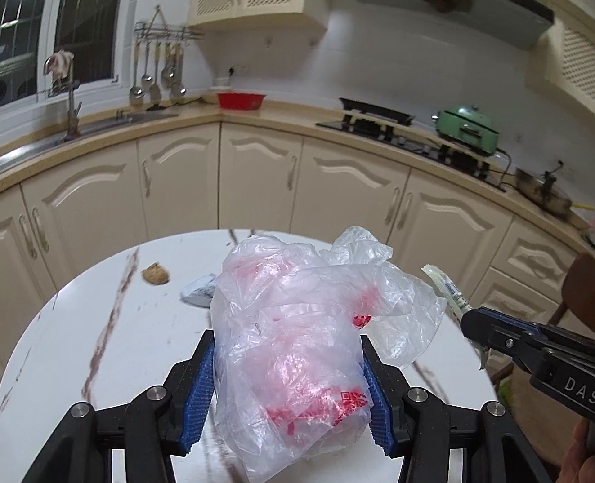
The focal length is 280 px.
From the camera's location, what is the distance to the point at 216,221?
53.39 inches

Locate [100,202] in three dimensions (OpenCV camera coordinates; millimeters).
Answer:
(-620, -141, 743)

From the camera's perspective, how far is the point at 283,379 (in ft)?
0.298

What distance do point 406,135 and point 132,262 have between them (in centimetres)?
104.6

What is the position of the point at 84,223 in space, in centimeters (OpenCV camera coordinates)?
(-66.0, -7.5, 71.0)

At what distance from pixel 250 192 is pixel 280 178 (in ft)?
0.544

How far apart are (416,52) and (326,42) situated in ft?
1.580

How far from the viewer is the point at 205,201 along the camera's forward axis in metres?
1.231

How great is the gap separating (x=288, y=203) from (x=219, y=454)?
1.039 meters

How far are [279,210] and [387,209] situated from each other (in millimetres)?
448

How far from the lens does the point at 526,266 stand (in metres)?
0.773

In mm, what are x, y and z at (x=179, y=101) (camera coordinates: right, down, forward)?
(-673, -836, 1425)

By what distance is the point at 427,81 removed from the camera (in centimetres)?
115.6

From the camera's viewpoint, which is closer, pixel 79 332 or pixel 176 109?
pixel 79 332

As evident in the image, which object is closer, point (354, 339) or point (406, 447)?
point (406, 447)

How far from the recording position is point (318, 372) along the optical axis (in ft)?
0.302

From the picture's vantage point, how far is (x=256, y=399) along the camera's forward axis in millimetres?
89

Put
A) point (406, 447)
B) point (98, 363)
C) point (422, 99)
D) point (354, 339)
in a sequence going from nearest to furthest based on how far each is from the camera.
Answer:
1. point (406, 447)
2. point (354, 339)
3. point (98, 363)
4. point (422, 99)

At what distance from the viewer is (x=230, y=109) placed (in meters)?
1.259

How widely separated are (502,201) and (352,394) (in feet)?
3.111

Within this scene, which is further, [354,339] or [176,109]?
[176,109]

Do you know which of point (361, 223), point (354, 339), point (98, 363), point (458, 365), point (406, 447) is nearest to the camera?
point (406, 447)

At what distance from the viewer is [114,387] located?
7.32 inches
